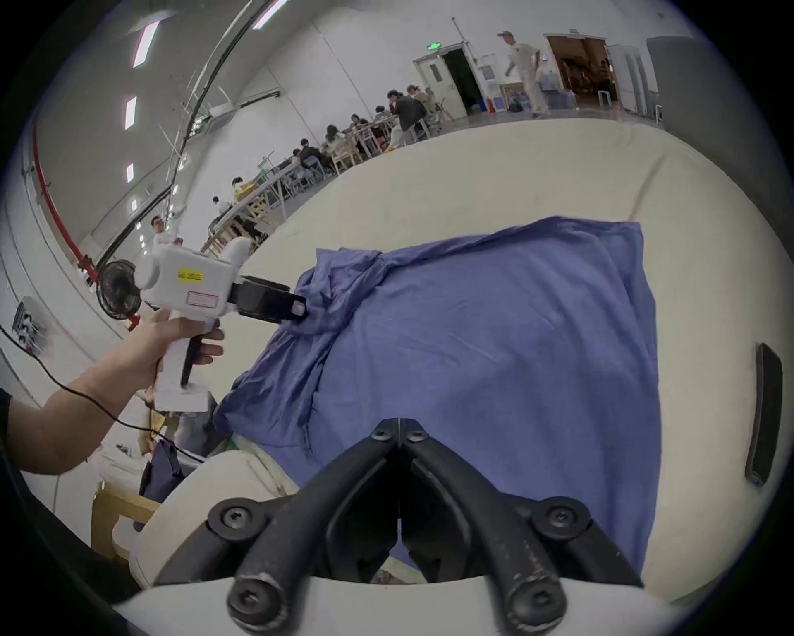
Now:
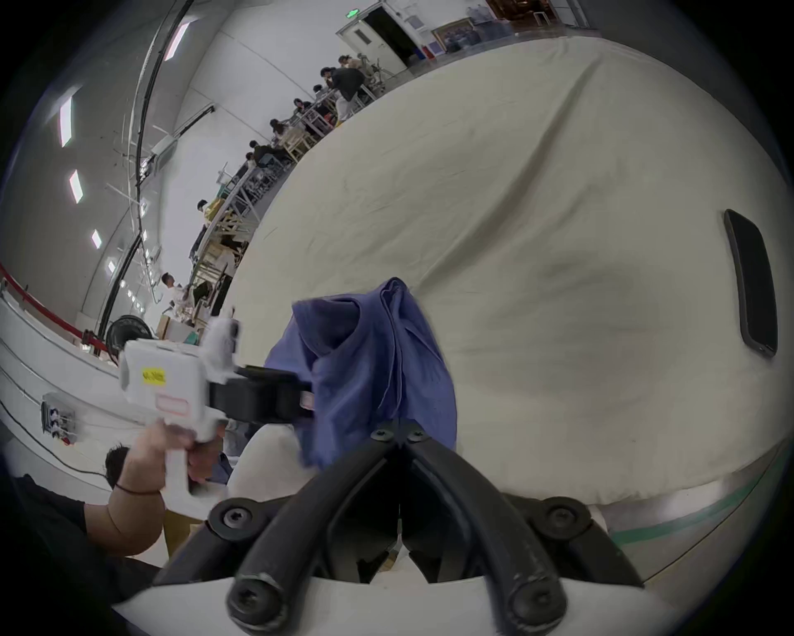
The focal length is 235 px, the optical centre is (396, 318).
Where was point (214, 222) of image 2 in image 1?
[242, 203]
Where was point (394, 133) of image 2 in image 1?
[450, 175]
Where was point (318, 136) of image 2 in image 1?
[365, 155]
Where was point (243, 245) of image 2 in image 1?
[262, 236]
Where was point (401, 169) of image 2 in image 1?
[452, 216]
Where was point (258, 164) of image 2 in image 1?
[302, 163]
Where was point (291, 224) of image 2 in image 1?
[316, 235]
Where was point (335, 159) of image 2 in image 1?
[380, 183]
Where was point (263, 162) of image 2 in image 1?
[307, 163]
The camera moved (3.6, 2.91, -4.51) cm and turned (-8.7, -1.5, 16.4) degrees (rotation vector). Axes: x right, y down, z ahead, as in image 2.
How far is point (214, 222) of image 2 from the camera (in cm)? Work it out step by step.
Same point in image 1: (242, 203)
Lens distortion: too large to triangulate
Depth by eye ≈ 102.1 cm
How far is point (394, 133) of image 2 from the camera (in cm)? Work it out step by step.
Same point in image 1: (450, 175)
Lens distortion: too large to triangulate
Depth by eye ≈ 50.8 cm
